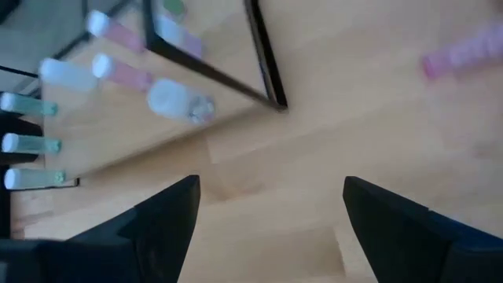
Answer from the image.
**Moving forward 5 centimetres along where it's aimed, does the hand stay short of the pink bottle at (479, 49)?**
yes

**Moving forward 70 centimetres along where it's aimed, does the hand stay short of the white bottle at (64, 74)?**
no

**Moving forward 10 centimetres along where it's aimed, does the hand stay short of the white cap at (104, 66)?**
yes

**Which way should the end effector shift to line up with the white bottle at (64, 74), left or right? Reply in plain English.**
Relative to the gripper, the white bottle at (64, 74) is on the left.

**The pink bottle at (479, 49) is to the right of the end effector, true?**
yes

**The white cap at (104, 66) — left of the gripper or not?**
yes

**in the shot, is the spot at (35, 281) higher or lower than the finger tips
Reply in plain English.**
The spot at (35, 281) is lower in the shot.

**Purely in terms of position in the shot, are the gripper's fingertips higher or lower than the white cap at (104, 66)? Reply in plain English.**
In the shot, the gripper's fingertips appear lower than the white cap at (104, 66).

